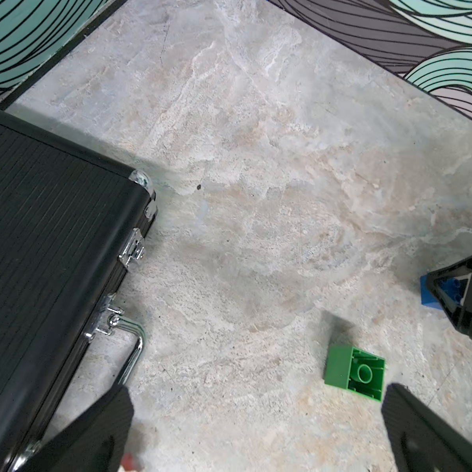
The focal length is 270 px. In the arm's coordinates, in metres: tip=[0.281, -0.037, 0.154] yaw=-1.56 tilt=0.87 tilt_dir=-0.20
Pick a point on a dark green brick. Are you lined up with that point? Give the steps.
Dark green brick: at (353, 371)
Spot straight below the gripper: (217, 368)
Offset right in the picture ≈ 0.111 m
Offset up in the picture ≈ -0.002 m
Picture right, in the arm's axes = (cos(yaw), sin(yaw)) = (cos(-1.56), sin(-1.56)) = (0.011, -1.000)
Picture up, in the arm's axes = (-sin(yaw), cos(yaw)) = (1.000, 0.011)
Move = offset right × picture right + offset up × picture up = 0.111 × (0.011, -1.000) + (-0.002) × (1.000, 0.011) = (-0.001, -0.111) m
Goal = tip + move = (0.281, -0.037) + (-0.001, -0.111) = (0.280, -0.148) m
Distance to move = √((-0.001)² + (-0.111)²) = 0.111 m
Lined up (within 0.02 m)? 0.111 ≥ 0.02, so no
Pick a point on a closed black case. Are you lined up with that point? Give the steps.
Closed black case: at (7, 245)
Spot straight below the gripper: (217, 368)
Offset right in the picture ≈ -0.145 m
Offset up in the picture ≈ 0.074 m
Picture right, in the arm's axes = (cos(yaw), sin(yaw)) = (cos(-1.56), sin(-1.56)) = (0.011, -1.000)
Picture up, in the arm's axes = (-sin(yaw), cos(yaw)) = (1.000, 0.011)
Move = offset right × picture right + offset up × picture up = -0.145 × (0.011, -1.000) + 0.074 × (1.000, 0.011) = (0.072, 0.146) m
Goal = tip + move = (0.281, -0.037) + (0.072, 0.146) = (0.353, 0.109) m
Distance to move = √(0.072² + 0.146²) = 0.163 m
Lined up (within 0.02 m)? 0.163 ≥ 0.02, so no
